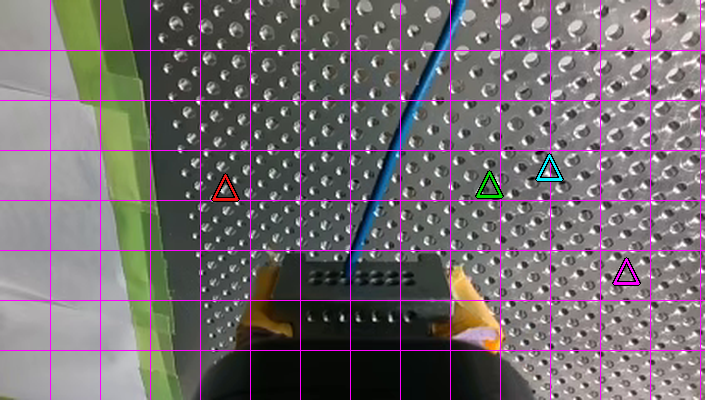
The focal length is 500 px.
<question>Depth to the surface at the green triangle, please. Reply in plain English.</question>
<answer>The distance from the camera to the surface at the green triangle comes out to 342 millimeters.</answer>
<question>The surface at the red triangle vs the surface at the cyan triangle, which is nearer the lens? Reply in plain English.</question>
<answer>Of the surface at the red triangle and the surface at the cyan triangle, the one in front from the camera's view is the surface at the cyan triangle.</answer>
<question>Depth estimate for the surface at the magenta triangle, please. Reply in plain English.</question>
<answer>The photo places the surface at the magenta triangle at a depth of 364 millimeters.</answer>
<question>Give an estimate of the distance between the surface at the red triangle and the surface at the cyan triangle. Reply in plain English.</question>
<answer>The Euclidean distance from the surface at the red triangle to the surface at the cyan triangle measures 236 millimeters.</answer>
